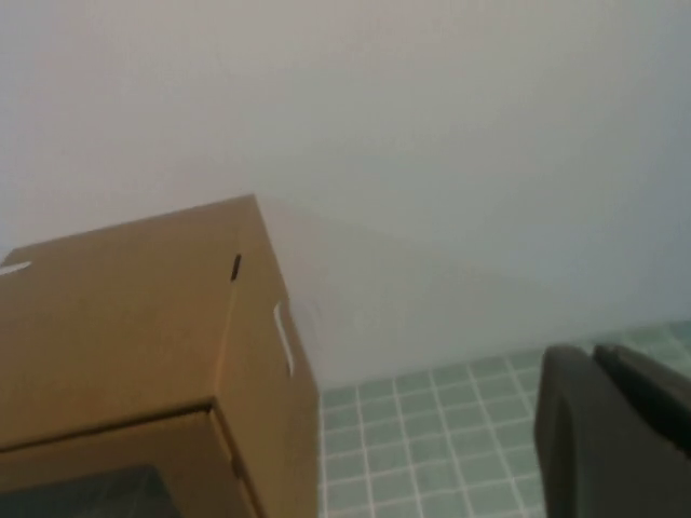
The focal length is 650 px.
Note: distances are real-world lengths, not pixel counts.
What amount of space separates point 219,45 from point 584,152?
0.36 m

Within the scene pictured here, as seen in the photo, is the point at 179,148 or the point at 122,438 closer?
the point at 122,438

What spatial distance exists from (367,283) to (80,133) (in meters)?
0.33

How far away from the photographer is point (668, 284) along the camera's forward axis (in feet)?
2.40

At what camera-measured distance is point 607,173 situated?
25.82 inches

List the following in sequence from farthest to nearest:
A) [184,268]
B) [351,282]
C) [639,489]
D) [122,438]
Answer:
1. [351,282]
2. [184,268]
3. [122,438]
4. [639,489]

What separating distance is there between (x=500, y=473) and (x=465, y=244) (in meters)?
0.23

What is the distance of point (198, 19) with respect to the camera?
568mm

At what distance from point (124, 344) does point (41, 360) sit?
6.5 cm

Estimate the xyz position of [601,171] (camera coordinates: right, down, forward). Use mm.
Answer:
(264, -95, 655)

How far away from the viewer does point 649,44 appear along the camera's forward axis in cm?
59.2

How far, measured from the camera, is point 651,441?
0.08 meters

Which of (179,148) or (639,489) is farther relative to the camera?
(179,148)

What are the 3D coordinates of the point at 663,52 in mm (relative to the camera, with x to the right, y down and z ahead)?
(296, -195, 596)

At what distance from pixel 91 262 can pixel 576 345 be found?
1.770 feet

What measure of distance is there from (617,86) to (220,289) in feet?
1.34

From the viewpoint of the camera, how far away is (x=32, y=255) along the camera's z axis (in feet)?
2.20

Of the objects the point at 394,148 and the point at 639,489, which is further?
the point at 394,148

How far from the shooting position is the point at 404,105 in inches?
24.08

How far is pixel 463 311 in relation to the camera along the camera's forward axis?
740 mm

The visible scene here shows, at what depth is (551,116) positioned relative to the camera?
623mm

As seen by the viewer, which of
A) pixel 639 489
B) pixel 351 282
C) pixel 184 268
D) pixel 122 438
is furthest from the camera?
pixel 351 282

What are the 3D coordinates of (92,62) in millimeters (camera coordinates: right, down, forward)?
(-216, -182, 583)
